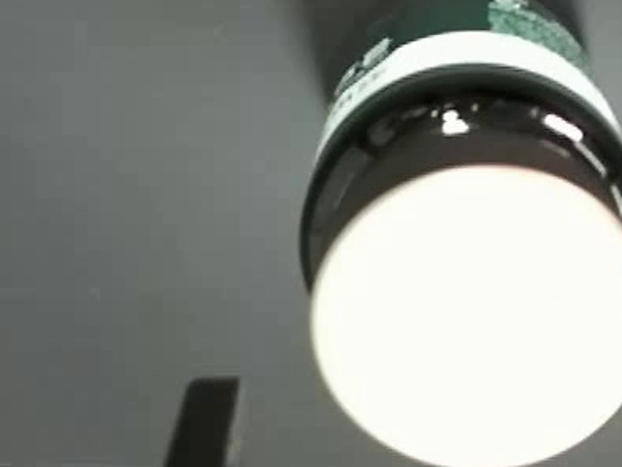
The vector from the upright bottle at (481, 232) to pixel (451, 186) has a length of 0.4 inches.
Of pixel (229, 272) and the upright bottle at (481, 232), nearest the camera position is the upright bottle at (481, 232).
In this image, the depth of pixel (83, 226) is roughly 12.4 inches.
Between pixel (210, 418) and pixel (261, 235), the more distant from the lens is pixel (261, 235).
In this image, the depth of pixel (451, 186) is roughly 7.1 inches.
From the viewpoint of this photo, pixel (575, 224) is 7.1 inches away.
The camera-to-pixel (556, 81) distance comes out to 8.4 inches.
